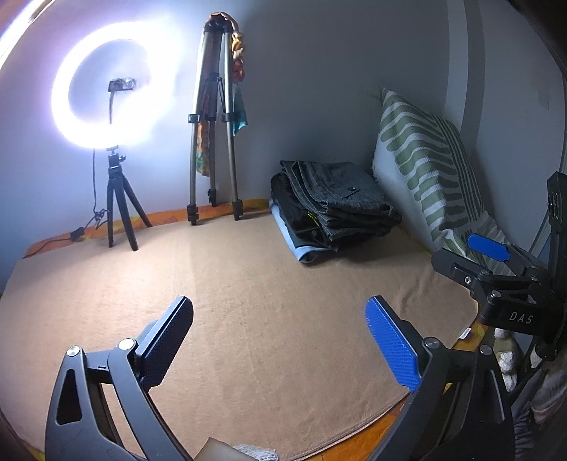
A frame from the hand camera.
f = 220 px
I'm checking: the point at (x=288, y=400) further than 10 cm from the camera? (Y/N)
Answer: Y
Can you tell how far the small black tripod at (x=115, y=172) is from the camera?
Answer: approx. 33.1 cm
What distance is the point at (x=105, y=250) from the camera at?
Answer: approx. 38.0 cm
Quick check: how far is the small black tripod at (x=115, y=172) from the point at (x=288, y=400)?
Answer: approx. 48.2 cm
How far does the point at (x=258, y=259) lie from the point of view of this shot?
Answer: approx. 41.5 cm
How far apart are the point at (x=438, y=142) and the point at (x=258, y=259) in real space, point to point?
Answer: approx. 75.1 cm
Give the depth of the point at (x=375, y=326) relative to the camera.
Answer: approx. 9.4 cm
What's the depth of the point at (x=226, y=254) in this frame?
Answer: approx. 41.7 cm
